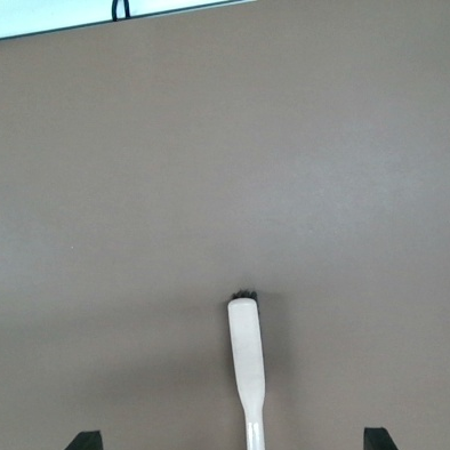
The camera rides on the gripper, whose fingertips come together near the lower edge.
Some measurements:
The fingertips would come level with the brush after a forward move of 41.8 cm.
